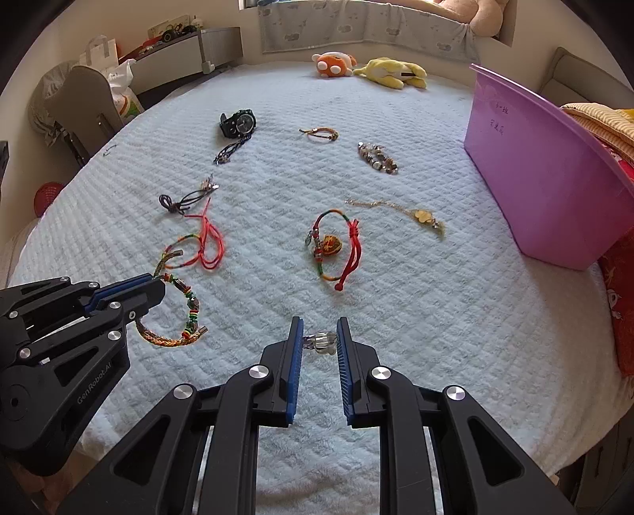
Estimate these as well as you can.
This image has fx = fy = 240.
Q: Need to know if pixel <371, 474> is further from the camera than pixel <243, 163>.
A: no
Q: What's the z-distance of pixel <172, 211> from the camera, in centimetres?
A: 26.4
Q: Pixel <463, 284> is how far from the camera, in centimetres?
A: 20.9
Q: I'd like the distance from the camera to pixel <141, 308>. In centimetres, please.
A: 11.5
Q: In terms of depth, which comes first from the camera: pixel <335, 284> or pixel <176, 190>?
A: pixel <335, 284>
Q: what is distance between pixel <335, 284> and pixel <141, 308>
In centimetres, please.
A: 15.3
